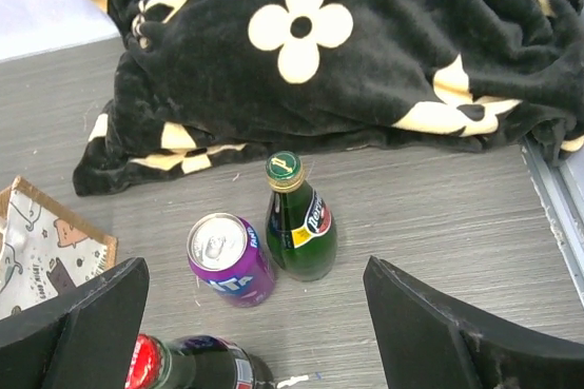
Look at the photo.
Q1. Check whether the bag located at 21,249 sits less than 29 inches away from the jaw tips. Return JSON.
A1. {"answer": true}

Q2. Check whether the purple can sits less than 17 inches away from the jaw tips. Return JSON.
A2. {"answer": true}

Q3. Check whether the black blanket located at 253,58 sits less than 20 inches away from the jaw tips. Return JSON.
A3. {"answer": true}

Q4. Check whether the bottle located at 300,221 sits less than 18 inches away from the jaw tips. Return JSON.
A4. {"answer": true}

